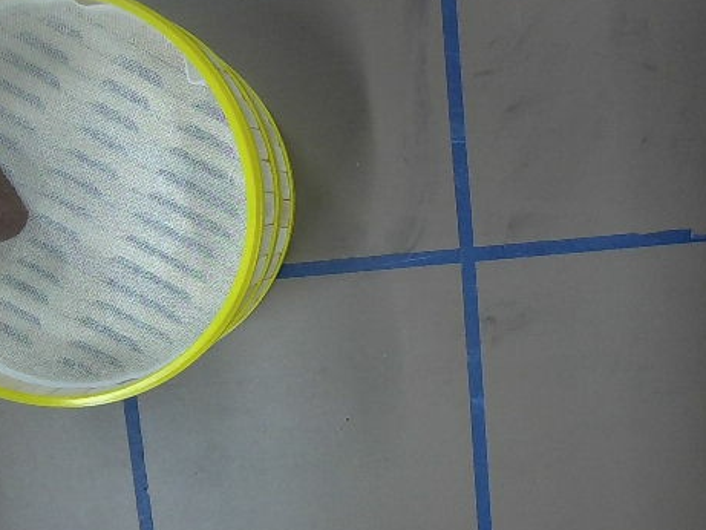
distance from camera to the spot at (334, 144) (inches):
19.0
nearest to cam (the spot at (412, 212)|the spot at (57, 172)):
spot at (57, 172)
estimated depth of the spot at (611, 17) (inches):
18.3
the spot at (285, 66) camera depth (inches):
18.9
